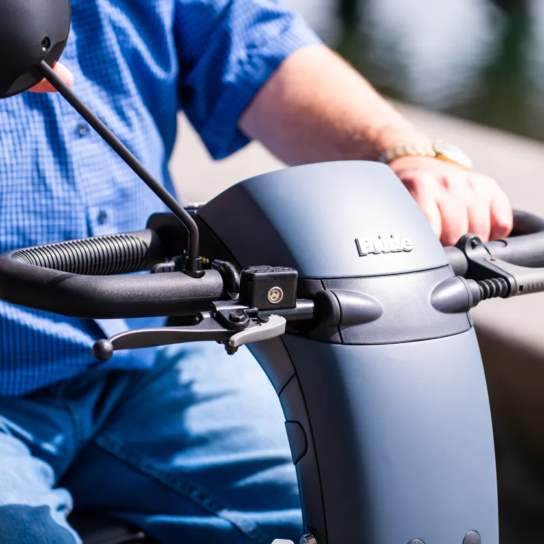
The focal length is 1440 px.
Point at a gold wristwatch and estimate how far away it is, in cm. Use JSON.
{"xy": [429, 152], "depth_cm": 137.4}
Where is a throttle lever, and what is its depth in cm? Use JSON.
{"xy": [191, 335], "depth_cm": 100.1}
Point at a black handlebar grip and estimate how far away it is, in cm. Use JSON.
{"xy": [95, 279], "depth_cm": 103.4}
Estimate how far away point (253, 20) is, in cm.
160.0
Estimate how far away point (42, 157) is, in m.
1.404
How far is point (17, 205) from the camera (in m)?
1.384
